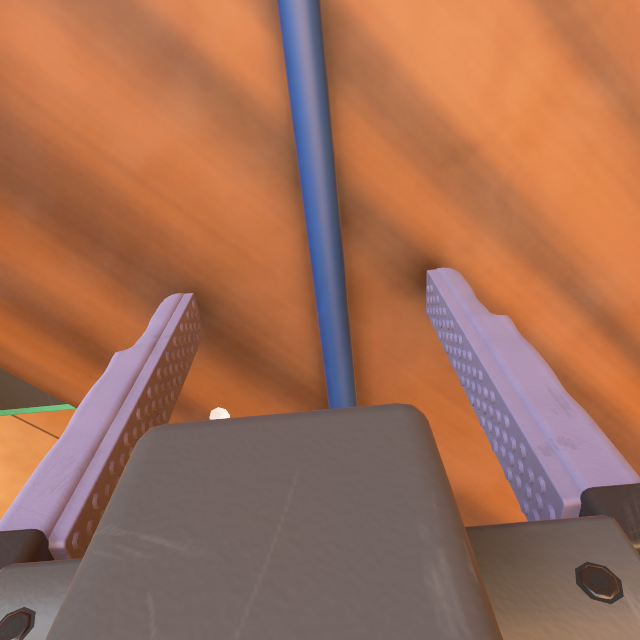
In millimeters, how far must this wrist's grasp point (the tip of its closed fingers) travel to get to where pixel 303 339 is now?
24

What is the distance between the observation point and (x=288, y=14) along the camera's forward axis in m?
0.128

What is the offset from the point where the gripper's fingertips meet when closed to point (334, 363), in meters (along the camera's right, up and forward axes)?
(0.008, -0.023, 0.012)

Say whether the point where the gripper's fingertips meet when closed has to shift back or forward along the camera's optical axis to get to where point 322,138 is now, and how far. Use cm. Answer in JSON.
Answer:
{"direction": "back", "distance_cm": 2.6}

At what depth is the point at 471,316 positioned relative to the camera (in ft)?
0.424

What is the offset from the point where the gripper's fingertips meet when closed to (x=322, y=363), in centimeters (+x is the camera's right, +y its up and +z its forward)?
(0.4, -2.4, 2.5)

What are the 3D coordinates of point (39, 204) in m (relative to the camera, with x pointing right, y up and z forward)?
(-0.096, 0.039, 0.161)

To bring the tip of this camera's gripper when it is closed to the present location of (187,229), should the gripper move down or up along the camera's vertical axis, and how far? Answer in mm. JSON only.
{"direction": "up", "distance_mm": 26}

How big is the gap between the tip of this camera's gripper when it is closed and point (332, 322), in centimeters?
1.1

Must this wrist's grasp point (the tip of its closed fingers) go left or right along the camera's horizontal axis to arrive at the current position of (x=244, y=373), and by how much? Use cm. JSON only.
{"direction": "left", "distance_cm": 2.8}

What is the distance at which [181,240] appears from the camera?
0.168 metres

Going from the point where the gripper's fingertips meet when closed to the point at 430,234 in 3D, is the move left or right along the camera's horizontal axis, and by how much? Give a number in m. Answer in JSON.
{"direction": "right", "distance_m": 0.042}

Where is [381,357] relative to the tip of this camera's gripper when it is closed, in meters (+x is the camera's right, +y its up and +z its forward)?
(0.028, -0.022, 0.024)

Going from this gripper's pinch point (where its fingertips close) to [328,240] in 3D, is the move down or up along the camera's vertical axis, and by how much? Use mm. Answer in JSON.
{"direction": "up", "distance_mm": 20}

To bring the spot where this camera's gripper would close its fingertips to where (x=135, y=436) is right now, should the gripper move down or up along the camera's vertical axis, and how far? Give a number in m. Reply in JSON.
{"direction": "down", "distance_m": 0.033}

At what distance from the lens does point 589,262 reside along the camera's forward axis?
0.574 feet

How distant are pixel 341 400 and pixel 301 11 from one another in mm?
131

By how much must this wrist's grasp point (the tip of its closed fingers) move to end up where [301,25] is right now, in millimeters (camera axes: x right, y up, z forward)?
(-2, 74, -40)
